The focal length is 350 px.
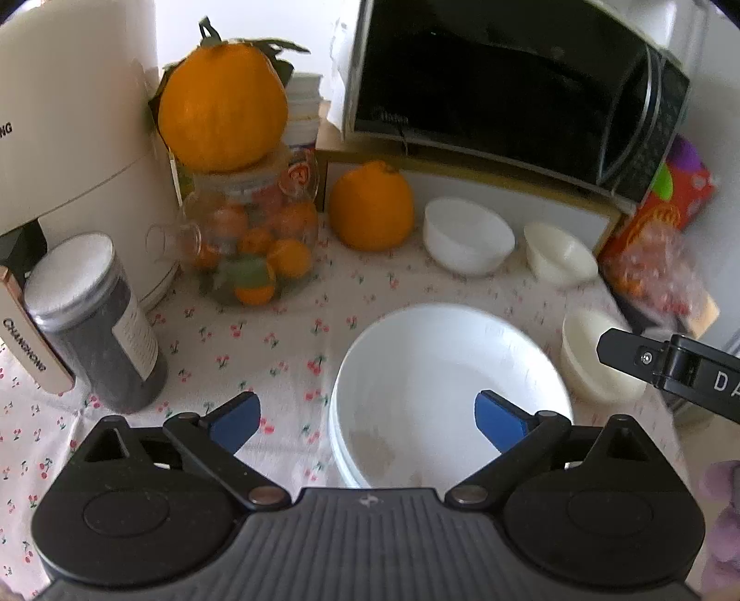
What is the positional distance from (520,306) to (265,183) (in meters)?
0.30

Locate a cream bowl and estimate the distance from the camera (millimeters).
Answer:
(561, 254), 431 millimeters

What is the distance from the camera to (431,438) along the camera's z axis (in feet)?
0.79

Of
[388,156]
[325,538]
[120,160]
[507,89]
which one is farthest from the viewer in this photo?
[388,156]

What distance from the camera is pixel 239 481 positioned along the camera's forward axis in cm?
6.3

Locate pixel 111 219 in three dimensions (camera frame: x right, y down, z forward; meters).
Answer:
(-0.186, -0.068, 0.192)

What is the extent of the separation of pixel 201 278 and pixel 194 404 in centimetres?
12.6

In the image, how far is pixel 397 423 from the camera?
244 mm

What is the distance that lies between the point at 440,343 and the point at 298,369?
0.385ft

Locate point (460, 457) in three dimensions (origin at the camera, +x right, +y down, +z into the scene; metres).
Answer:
(0.068, 0.106, 0.231)

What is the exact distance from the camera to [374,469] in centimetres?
20.7

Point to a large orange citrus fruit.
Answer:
(222, 110)

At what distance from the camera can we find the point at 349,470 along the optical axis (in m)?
0.19

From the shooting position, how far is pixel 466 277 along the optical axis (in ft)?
1.28

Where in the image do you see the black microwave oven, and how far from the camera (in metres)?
(508, 93), 0.304 metres

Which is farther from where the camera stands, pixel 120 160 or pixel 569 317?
pixel 569 317

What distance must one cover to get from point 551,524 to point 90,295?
0.709 feet

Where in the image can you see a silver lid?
(71, 271)

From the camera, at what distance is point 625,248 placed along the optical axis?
59.3 centimetres

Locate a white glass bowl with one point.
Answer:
[467, 236]

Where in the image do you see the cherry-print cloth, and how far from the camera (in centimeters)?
(277, 337), 28.6 centimeters

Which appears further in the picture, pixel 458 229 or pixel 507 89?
pixel 458 229

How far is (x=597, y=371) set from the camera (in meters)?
0.32
